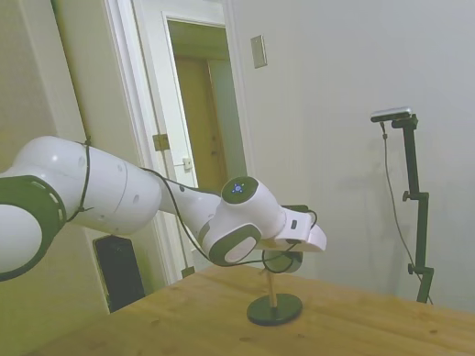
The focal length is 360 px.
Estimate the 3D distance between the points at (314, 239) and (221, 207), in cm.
21.9
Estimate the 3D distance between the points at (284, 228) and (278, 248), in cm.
11.1
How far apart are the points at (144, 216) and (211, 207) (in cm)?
20.1
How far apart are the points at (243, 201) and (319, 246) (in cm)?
22.2
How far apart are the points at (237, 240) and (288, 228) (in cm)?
12.8
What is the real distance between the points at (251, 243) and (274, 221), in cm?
6.5
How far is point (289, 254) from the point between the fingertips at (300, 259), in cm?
5.8
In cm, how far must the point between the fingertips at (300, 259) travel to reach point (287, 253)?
6.4
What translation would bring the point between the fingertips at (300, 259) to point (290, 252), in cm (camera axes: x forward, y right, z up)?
-5.9, -2.9, 2.2
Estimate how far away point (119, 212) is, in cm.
50.2
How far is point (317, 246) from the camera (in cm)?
78.2
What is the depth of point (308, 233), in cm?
75.3
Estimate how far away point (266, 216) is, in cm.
69.3
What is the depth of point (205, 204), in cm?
73.1
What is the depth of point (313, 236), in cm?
77.2
